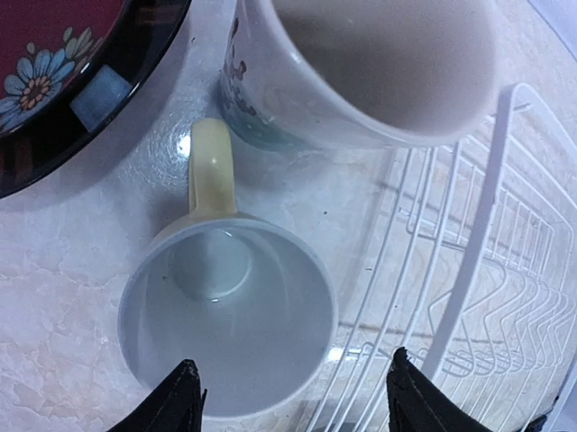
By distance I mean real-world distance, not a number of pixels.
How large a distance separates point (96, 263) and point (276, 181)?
0.426 ft

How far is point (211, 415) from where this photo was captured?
4.10 inches

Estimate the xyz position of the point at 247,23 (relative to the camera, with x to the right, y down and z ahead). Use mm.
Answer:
(-11, -51, 74)

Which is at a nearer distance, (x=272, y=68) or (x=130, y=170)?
(x=272, y=68)

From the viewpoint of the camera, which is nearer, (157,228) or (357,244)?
(157,228)

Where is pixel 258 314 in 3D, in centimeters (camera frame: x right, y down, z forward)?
(-1.8, 5.5, 17.4)

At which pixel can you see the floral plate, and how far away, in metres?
(54,91), 0.107 metres

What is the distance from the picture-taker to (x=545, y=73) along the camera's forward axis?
318 mm

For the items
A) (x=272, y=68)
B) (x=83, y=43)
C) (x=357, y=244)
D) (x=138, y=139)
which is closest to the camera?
(x=272, y=68)

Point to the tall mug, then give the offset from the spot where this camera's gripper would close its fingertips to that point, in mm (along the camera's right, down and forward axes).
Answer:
(361, 72), offset (38, -129, 64)

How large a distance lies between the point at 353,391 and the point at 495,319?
201 mm

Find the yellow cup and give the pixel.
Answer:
(225, 333)

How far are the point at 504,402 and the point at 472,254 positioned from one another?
0.447 metres

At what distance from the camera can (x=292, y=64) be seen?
0.067 m

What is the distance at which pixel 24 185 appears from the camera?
0.344ft

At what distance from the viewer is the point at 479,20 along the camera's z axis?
0.288 feet

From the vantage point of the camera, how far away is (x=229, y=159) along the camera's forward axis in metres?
0.106

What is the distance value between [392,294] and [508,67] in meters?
0.297

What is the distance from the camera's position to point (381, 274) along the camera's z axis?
24.4cm

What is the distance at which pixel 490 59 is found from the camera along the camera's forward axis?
8.8 centimetres
